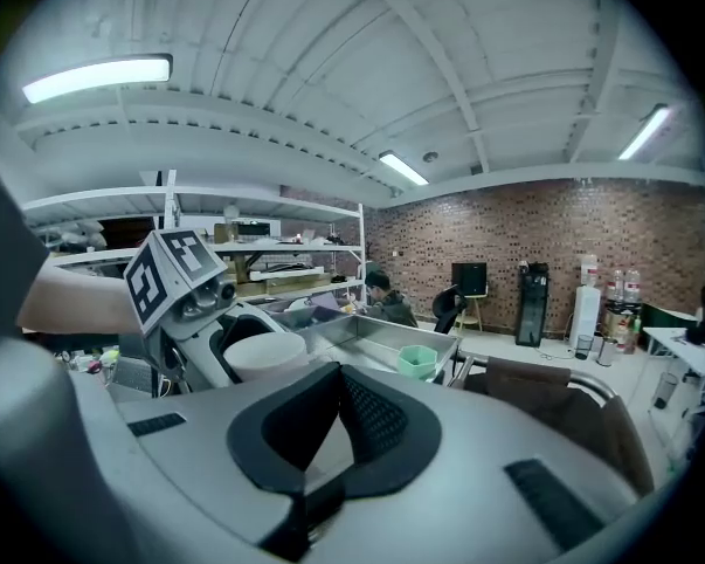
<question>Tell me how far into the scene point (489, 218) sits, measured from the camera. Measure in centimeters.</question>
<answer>245.8 cm</answer>
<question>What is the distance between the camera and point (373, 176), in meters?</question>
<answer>3.006 m</answer>
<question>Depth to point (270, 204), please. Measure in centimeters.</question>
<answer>138.2 cm</answer>
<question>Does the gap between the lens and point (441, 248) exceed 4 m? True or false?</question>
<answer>False</answer>
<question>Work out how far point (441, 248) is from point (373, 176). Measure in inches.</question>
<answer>73.2 in</answer>
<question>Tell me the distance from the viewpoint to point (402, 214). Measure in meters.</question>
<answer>3.515 m</answer>
